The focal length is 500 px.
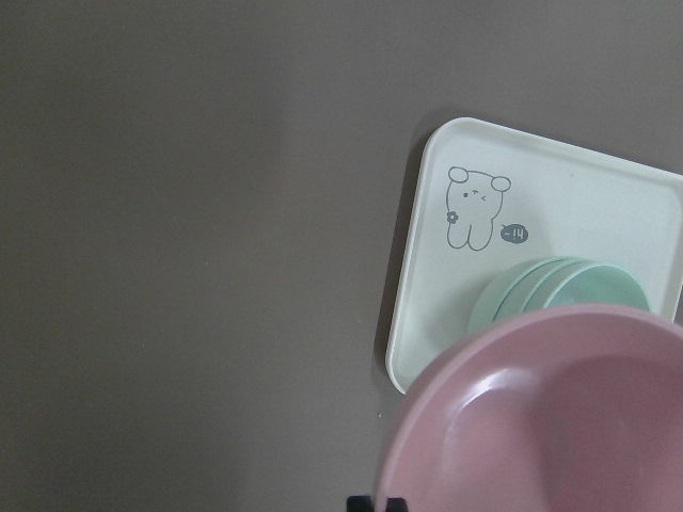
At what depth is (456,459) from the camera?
209mm

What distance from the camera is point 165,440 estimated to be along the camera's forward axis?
340 millimetres

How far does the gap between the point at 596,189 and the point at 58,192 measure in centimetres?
42.0

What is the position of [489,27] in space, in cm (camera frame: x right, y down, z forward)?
(11.3, -17.7, 37.9)

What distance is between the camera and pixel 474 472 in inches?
8.32

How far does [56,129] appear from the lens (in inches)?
11.38

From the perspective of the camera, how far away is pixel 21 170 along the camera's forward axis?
0.286 meters

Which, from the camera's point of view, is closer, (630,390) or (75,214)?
(630,390)

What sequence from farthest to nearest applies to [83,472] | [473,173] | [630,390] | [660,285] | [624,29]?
[660,285]
[624,29]
[473,173]
[83,472]
[630,390]

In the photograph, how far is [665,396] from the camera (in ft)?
0.653

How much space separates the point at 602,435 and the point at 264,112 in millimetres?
265

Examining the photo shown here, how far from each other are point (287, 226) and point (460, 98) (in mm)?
166

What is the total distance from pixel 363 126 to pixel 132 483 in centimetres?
29.4

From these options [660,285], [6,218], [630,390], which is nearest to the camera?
[630,390]

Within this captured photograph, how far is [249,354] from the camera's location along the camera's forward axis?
352 mm

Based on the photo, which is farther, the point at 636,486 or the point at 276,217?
the point at 276,217

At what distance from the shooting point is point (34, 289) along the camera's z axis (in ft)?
0.977

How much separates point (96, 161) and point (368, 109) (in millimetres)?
183

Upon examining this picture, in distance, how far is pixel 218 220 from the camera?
0.330 m

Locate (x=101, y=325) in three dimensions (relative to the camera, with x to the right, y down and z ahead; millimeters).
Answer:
(-152, 42, 314)

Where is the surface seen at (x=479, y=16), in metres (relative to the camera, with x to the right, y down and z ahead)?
(0.104, -0.184, 0.375)

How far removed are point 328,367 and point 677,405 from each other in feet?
0.754
